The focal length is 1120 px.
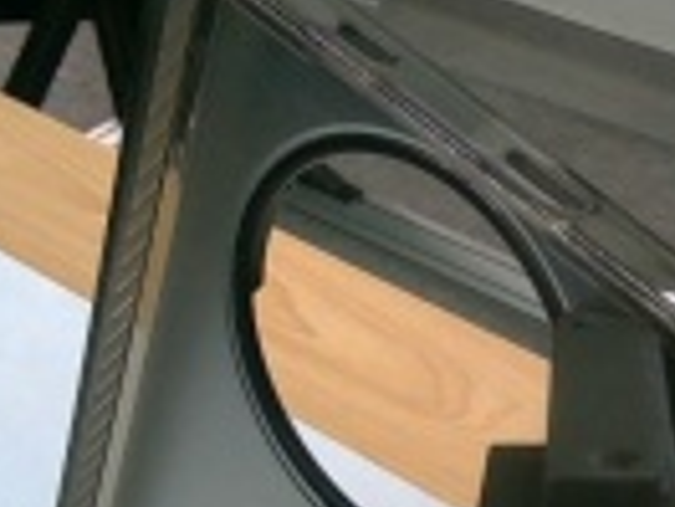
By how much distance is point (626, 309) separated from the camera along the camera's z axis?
9.5cm

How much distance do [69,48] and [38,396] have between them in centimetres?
146.7

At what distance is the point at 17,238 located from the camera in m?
0.580

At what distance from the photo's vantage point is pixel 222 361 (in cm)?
14.8

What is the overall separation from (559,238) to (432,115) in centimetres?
1.6

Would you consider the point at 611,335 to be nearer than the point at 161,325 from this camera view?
Yes

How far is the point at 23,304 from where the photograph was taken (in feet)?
1.670

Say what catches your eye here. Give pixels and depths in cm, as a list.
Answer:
- case (217, 386): 15.1 cm

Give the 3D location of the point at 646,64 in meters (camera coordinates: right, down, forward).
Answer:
(0.508, -0.315, 1.797)

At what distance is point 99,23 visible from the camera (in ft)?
5.667

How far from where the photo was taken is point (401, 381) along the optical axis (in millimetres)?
482

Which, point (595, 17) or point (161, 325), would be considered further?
point (595, 17)

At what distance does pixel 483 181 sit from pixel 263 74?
1.19 inches

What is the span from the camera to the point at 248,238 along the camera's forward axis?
136 millimetres

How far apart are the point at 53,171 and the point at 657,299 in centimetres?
55.7

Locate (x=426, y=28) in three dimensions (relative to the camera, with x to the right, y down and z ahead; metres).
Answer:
(0.165, -0.395, 2.007)

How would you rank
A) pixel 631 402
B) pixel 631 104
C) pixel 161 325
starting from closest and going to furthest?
pixel 631 402 → pixel 161 325 → pixel 631 104

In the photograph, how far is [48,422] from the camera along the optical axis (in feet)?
1.493
